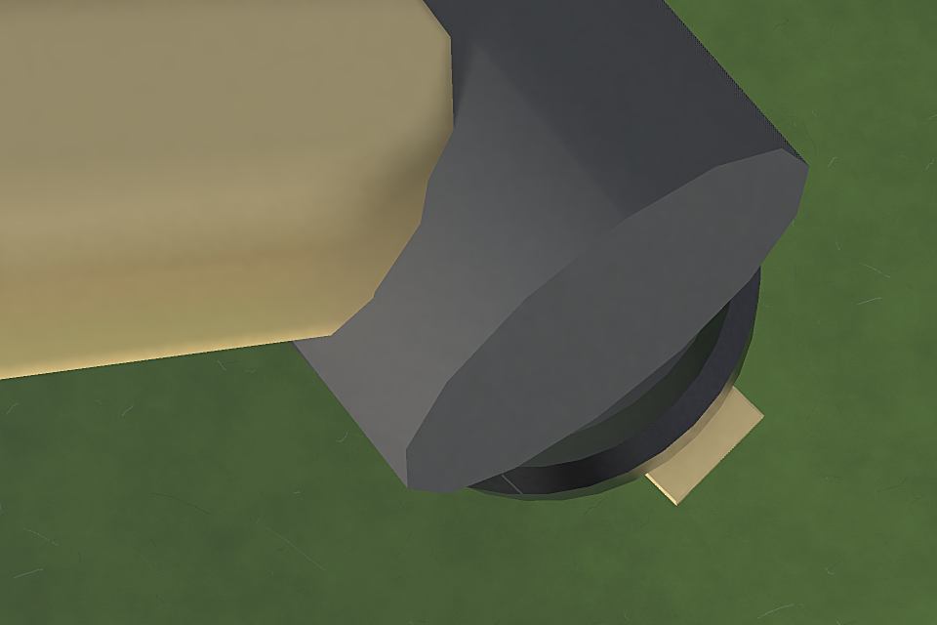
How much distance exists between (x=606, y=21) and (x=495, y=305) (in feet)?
0.124

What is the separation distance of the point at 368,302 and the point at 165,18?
46mm

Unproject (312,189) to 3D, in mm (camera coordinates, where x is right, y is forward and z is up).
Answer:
(-17, 308, 13)

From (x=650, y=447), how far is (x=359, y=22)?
193 millimetres

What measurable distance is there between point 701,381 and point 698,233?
0.159 meters

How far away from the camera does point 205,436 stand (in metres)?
1.941

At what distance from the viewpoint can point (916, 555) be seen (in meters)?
2.000

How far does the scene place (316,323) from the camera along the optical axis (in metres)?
0.327

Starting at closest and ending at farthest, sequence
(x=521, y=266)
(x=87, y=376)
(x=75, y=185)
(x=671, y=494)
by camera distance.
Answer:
1. (x=75, y=185)
2. (x=521, y=266)
3. (x=671, y=494)
4. (x=87, y=376)

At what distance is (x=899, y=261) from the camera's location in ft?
6.975

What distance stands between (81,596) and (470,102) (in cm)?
157.7

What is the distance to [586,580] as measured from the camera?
1.941 meters

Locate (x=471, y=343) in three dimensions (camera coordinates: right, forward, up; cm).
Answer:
(0.0, 31.9, -0.3)

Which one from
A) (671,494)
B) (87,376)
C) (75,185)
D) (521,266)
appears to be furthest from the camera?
(87,376)

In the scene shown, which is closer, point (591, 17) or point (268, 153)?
point (268, 153)

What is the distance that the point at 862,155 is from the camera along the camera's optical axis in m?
2.169

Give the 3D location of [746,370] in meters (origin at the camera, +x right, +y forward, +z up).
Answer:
(0.200, 2.051, -0.042)

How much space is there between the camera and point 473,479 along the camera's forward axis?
0.359 meters

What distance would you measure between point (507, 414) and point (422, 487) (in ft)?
0.045

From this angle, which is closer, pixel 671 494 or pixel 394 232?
pixel 394 232

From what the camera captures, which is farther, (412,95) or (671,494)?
(671,494)

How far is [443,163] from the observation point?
1.053 feet

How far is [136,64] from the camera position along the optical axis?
292 millimetres
